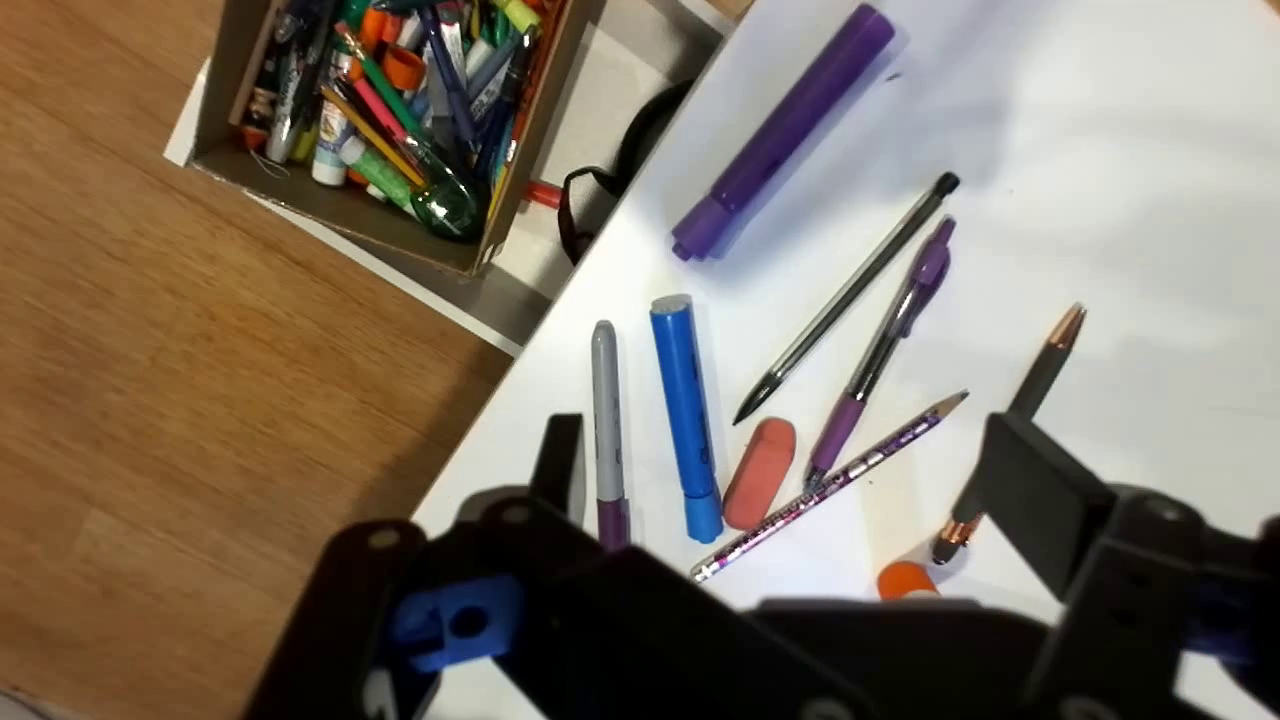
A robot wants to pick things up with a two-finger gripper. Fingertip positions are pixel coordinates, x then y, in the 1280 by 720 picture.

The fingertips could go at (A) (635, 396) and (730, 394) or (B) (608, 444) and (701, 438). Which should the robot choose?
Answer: A

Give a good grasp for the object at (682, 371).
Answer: [[648, 430], [727, 418]]

